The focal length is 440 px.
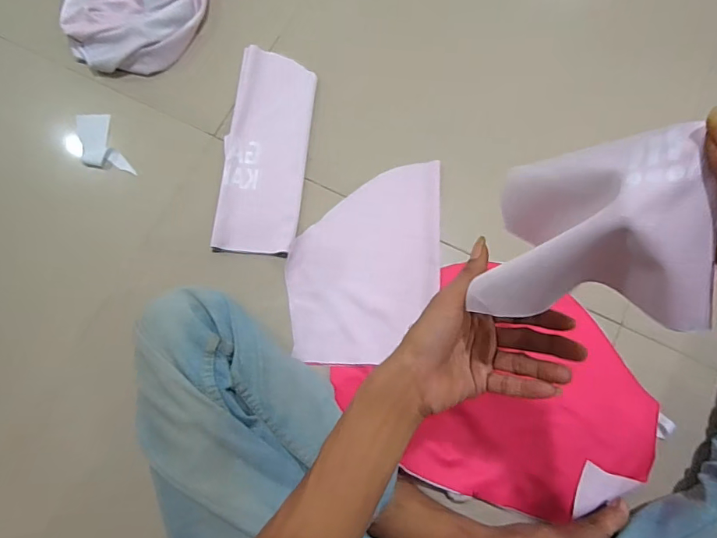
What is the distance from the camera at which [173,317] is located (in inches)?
17.51

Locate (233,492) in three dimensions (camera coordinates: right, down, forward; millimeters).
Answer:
(-118, 210, 419)

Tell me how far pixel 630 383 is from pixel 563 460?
124 mm

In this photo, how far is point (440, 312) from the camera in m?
0.341

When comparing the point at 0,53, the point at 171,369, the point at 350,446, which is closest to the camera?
the point at 350,446

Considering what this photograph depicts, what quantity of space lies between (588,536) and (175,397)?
1.418ft

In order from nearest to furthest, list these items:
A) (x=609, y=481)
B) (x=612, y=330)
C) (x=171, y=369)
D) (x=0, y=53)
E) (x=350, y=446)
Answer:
(x=350, y=446) → (x=171, y=369) → (x=609, y=481) → (x=612, y=330) → (x=0, y=53)

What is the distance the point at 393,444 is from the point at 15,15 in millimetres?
870

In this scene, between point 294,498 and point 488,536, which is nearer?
point 294,498

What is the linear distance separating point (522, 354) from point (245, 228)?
391 millimetres

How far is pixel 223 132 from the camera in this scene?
63.6 cm

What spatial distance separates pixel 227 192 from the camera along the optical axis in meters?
0.595

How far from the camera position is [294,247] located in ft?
1.880

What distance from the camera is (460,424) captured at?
0.518m

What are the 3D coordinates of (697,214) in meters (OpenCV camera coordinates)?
(0.163, -0.026, 0.210)

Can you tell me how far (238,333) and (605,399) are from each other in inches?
17.25

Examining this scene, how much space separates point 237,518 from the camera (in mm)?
414

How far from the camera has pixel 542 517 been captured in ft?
1.609

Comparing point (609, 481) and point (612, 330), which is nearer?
point (609, 481)

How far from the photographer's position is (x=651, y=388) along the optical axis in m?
0.532

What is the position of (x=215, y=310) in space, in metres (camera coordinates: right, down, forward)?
(-0.150, 0.044, 0.468)

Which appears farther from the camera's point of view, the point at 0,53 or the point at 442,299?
the point at 0,53

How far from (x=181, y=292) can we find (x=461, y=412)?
1.131ft
